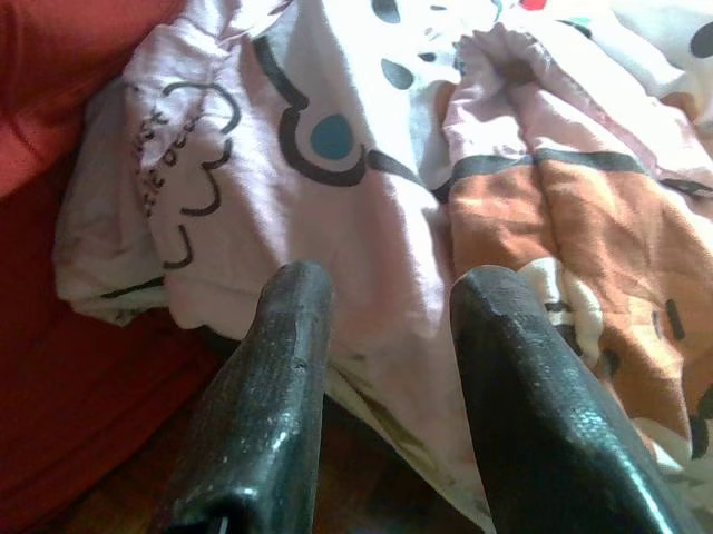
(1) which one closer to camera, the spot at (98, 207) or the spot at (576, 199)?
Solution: the spot at (576, 199)
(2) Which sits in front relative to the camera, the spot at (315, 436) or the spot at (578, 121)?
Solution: the spot at (315, 436)
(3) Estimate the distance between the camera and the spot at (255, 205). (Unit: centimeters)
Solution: approx. 25.1 cm
